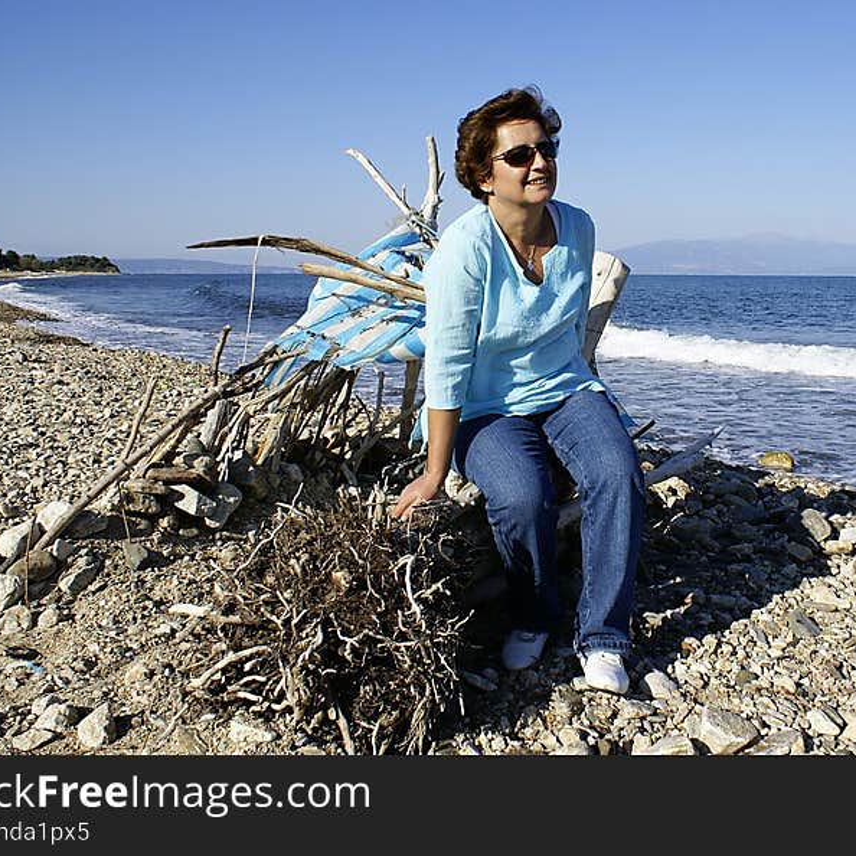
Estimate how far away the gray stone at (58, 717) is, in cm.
279.7
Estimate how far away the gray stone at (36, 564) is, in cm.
351.4
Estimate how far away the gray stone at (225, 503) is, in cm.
397.3
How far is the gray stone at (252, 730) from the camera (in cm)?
272.9
